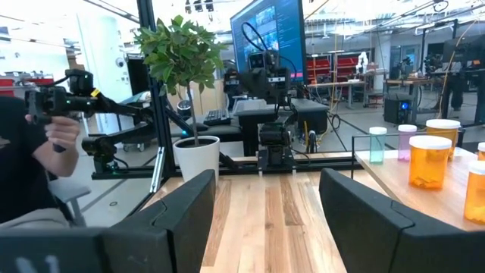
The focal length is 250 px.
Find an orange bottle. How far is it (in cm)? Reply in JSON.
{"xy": [429, 161], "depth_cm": 31.6}
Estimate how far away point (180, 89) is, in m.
0.68
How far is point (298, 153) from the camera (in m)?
0.90
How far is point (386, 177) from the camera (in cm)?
37.8
